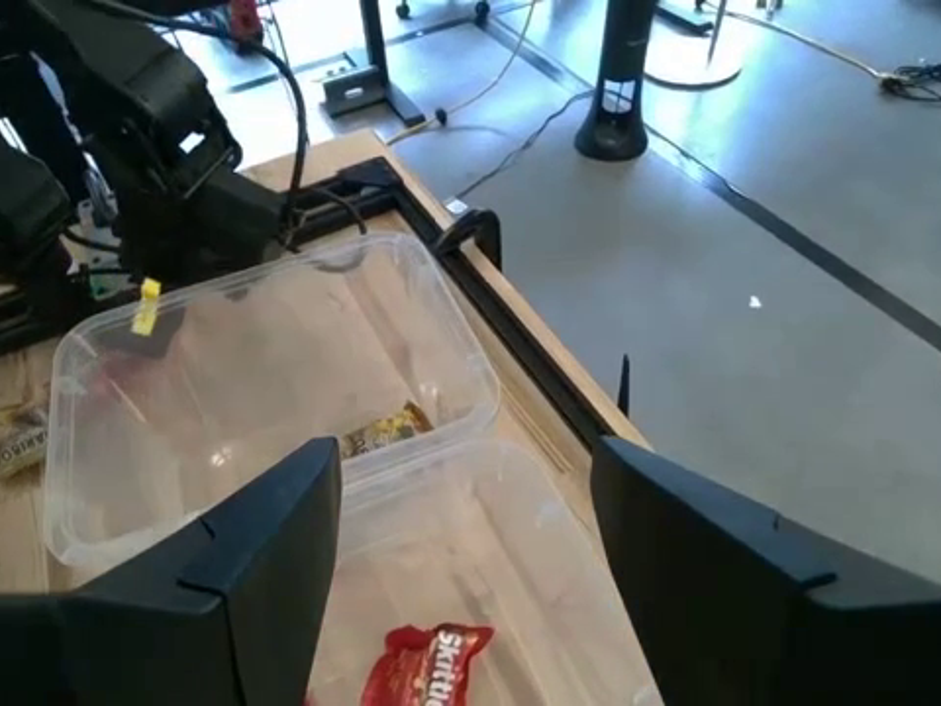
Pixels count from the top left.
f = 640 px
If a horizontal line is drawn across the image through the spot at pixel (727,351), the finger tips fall below it.
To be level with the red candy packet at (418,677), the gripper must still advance 18.7 centimeters.
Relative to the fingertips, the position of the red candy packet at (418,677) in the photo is lower.
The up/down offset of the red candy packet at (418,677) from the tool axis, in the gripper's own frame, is 25.4 centimeters down.
